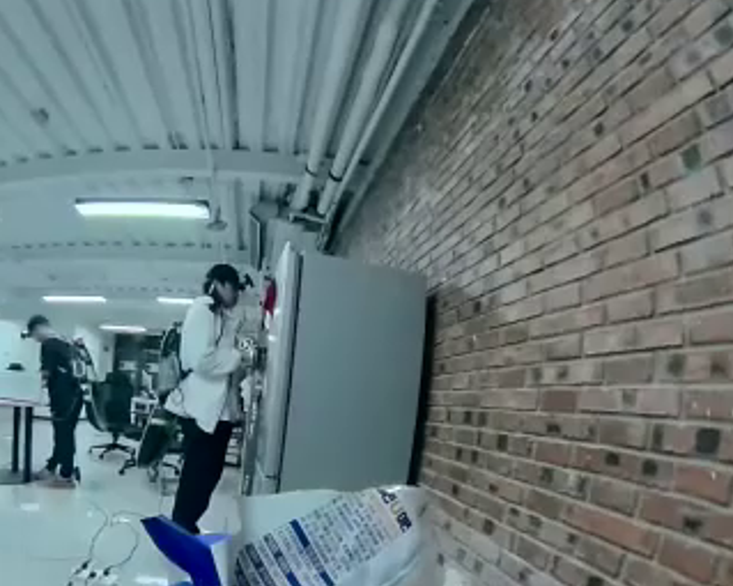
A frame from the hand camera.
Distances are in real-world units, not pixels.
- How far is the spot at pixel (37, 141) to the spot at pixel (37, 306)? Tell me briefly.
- roughly 2.33 m
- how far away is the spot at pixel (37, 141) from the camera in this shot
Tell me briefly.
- Approximately 2.07 m.
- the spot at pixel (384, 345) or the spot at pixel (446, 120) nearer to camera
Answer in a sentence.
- The spot at pixel (384, 345) is closer.
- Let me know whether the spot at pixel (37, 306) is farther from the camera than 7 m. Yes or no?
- No
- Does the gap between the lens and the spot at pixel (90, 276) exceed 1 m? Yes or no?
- Yes
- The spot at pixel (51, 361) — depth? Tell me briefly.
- Roughly 1.97 m from the viewpoint.
